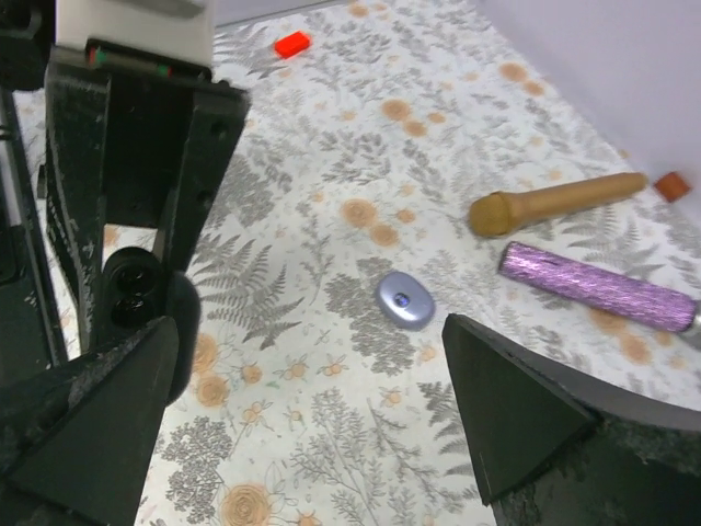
How far does the point at x=612, y=140 lie from the point of view of this shot, in meters? Leave out the unit.
0.663
Tell me how far into the scene the point at x=280, y=135 sits, measured from the camera. [meters] Leave out the unit.
0.598
how about the point at x=359, y=435, is it farther than 0.3 m from the camera
Reply YES or NO.
YES
Which lies at the greater depth: the point at x=239, y=261 or the point at x=54, y=460?
point at x=239, y=261
